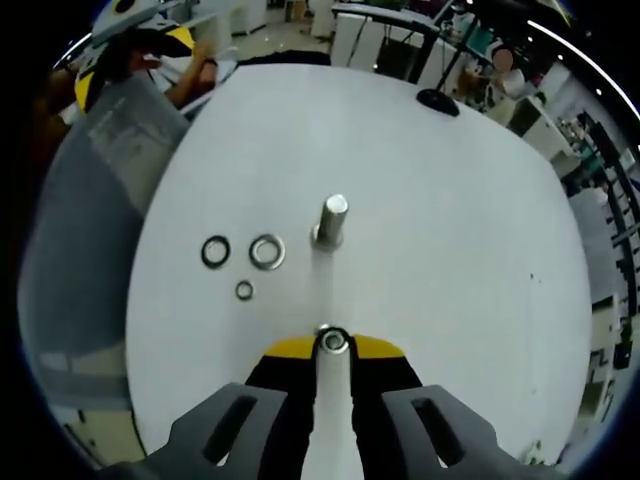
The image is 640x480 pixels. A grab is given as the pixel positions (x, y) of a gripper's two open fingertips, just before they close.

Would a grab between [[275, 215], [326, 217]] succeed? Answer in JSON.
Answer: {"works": false, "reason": "finger_hits_object"}

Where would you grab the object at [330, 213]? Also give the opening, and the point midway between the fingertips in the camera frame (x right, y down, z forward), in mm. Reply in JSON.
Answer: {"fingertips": [[311, 219], [350, 227]], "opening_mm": 33, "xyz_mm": [3, -18, 180]}

